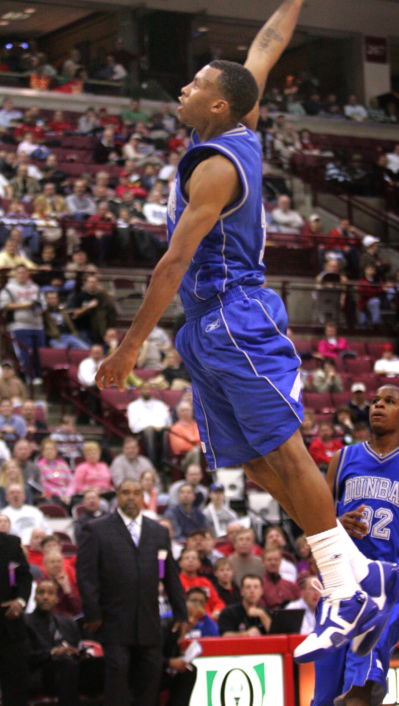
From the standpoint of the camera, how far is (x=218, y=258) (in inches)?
151

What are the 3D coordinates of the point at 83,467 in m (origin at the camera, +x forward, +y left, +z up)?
(10.96, 1.13, -1.11)

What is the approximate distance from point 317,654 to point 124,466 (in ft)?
24.3

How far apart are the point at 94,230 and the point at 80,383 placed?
3223mm

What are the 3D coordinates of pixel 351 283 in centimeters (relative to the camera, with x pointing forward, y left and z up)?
(1668, -225, 103)

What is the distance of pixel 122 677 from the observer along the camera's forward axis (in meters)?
7.57

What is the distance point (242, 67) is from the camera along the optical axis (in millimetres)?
4015

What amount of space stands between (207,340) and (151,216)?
12395 millimetres

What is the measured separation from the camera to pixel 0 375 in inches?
483

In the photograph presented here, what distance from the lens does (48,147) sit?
1742 centimetres

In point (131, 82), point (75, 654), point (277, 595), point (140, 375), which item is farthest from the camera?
point (131, 82)

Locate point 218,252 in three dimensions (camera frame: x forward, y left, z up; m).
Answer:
(3.84, -0.07, 0.34)

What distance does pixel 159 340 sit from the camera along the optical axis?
1381cm

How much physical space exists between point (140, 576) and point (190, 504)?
109 inches

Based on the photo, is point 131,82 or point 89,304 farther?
point 131,82

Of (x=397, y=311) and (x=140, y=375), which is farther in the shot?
(x=397, y=311)

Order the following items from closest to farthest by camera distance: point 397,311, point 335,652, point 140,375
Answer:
1. point 335,652
2. point 140,375
3. point 397,311

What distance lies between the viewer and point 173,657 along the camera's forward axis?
8.03 metres

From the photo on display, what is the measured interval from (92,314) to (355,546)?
9.59 m

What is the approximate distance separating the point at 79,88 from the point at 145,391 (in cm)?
976

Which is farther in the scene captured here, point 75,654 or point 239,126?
point 75,654

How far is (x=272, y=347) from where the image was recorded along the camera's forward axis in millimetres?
3775

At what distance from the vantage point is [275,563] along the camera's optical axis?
9544 millimetres
